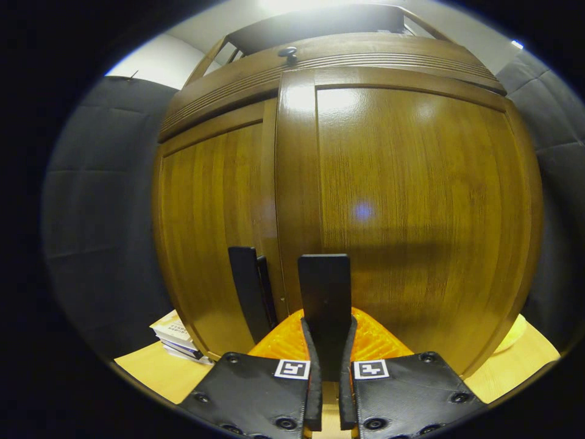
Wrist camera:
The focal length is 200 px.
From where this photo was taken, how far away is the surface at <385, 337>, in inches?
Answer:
3.1 inches
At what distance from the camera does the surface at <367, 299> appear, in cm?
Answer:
15.4 centimeters
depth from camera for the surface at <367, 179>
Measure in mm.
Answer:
146 millimeters
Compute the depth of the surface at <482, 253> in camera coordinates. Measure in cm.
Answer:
11.6 centimeters
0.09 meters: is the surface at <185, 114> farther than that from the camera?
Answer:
yes
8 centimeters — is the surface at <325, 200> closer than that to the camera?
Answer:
no
